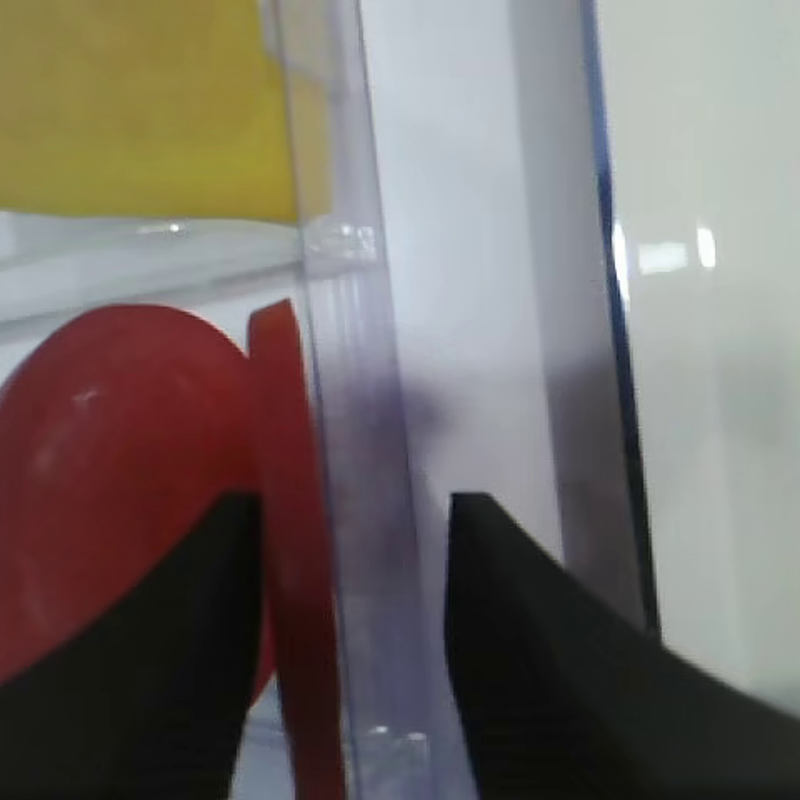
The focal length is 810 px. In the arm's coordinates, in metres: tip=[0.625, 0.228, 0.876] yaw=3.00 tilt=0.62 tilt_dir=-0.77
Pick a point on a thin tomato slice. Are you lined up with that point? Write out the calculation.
Thin tomato slice: at (302, 552)
Spot straight below the gripper: (359, 550)
Error right in the image ≈ 0.002 m
Error up in the image ≈ 0.004 m
Image right, in the arm's axes = (cos(yaw), sin(yaw)) = (cos(3.00), sin(3.00)) = (-0.990, 0.141)
Image up, in the arm's axes = (-sin(yaw), cos(yaw)) = (-0.141, -0.990)
Move = error right × image right + error up × image up = 0.002 × (-0.990, 0.141) + 0.004 × (-0.141, -0.990) = (-0.003, -0.004) m
Goal = tip + move = (0.625, 0.228) + (-0.003, -0.004) = (0.622, 0.224) m
Distance to move = √((-0.003)² + (-0.004)²) = 0.005 m
Lined up (within 0.02 m)? 0.005 < 0.02, so yes
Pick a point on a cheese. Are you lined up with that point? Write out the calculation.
Cheese: at (69, 100)
Spot straight below the gripper: (359, 550)
Error right in the image ≈ -0.058 m
Error up in the image ≈ 0.074 m
Image right, in the arm's axes = (cos(yaw), sin(yaw)) = (cos(3.00), sin(3.00)) = (-0.990, 0.141)
Image up, in the arm's axes = (-sin(yaw), cos(yaw)) = (-0.141, -0.990)
Move = error right × image right + error up × image up = -0.058 × (-0.990, 0.141) + 0.074 × (-0.141, -0.990) = (0.047, -0.081) m
Goal = tip + move = (0.625, 0.228) + (0.047, -0.081) = (0.672, 0.147) m
Distance to move = √(0.047² + (-0.081)²) = 0.094 m
Lined up (within 0.02 m)? 0.094 ≥ 0.02, so no
